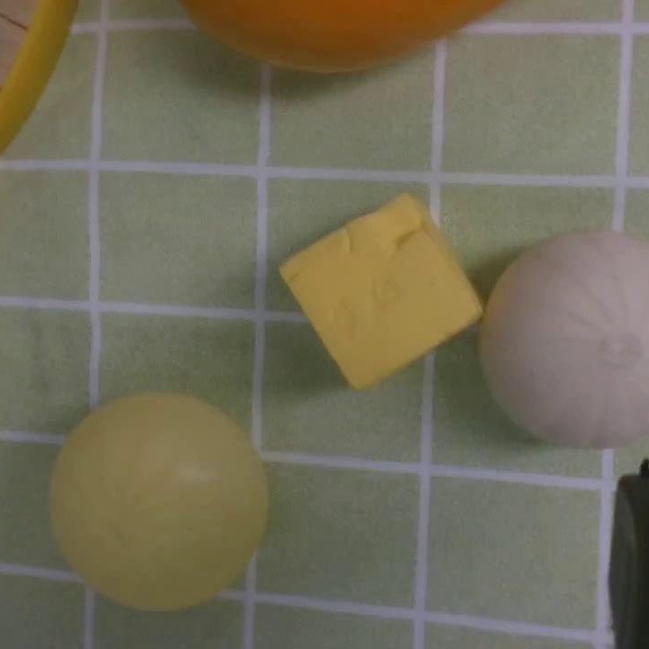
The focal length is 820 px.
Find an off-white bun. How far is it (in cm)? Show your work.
Pixel: (593, 343)
Edges: (572, 445), (613, 232)
Span in the image = √((613 - 572)² + (445 - 232)²) = 217 px
Actual span ≈ 5.0 cm
Distance from the camera = focal length × actual span / span in the image = 820 × 5.0 / 217 = 18.9 cm
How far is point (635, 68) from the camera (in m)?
0.21
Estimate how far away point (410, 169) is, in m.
0.22
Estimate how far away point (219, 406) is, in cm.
23.1
